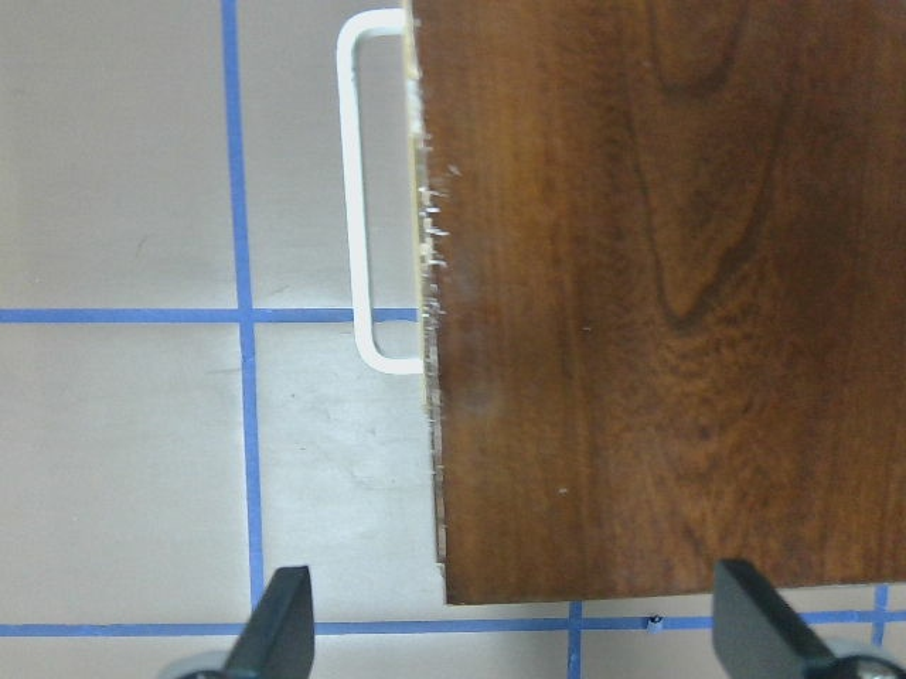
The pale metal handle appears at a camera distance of 29.7 cm.
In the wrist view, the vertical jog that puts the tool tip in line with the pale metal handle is 18.6 cm up.
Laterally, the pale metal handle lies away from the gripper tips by 4.9 cm left.
